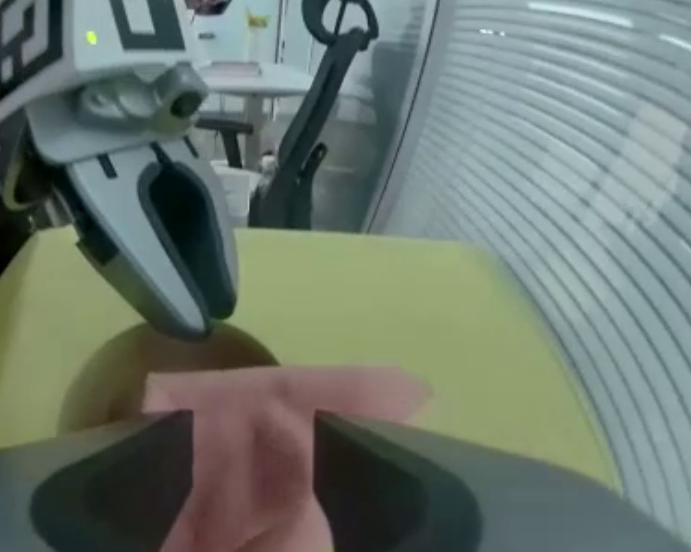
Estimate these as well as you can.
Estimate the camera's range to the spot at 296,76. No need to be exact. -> Its depth is about 113 centimeters.
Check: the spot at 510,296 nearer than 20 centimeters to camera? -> no
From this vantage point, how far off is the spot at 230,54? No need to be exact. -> Roughly 220 centimeters from the viewpoint.
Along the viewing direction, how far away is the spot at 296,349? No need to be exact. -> Maybe 22 centimeters.
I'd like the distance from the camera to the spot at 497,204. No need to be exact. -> 43 centimeters from the camera.
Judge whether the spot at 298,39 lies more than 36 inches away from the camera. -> yes
